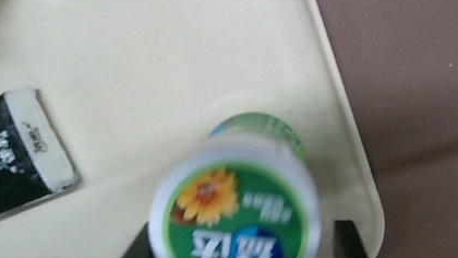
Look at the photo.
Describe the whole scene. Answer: A green and white container with a yellow flower on its top stands on a cream-coloured surface with a rounded corner. A black and white rectangular object lies at the left edge. Beyond the cream surface, on the right, is a plain brown area.
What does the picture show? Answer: A blurry close-up from above of a container with a flower on its green lid, standing on a cream surface with a dark and white object to the left.
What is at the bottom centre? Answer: A container with a white-rimmed green lid
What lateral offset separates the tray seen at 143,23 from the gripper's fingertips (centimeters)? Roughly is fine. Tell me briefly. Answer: Around 6 cm to the left.
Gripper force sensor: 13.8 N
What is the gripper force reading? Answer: 13.8 N
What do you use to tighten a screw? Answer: A screwdriver
